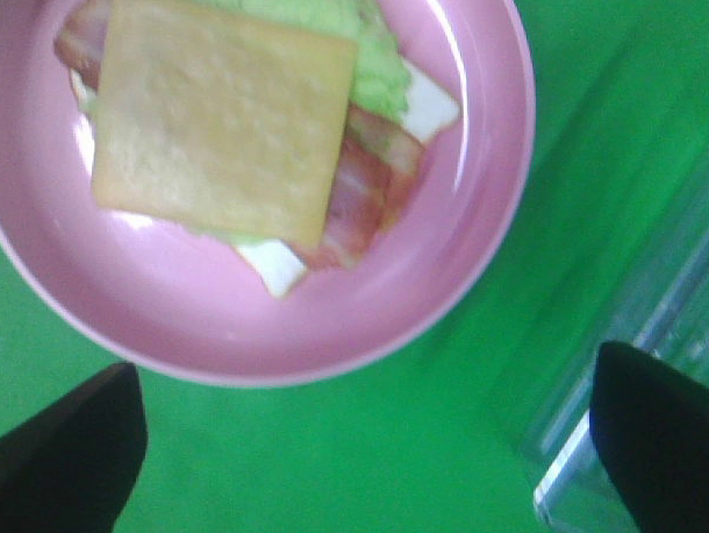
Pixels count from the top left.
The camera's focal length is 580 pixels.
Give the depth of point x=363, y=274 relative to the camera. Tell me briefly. Roughly 25.3 cm from the viewpoint.
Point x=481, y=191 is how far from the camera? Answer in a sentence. The camera is 23.8 cm from point x=481, y=191.
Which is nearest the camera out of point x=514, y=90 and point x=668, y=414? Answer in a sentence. Point x=668, y=414 is closest.
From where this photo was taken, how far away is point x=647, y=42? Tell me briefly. About 25.1 cm from the camera.
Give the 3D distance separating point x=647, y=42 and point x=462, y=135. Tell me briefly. Around 9.3 cm, point to point.
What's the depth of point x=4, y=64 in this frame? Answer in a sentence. It's 21.5 cm away.
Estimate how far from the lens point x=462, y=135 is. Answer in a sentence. I'd say 24.2 cm.
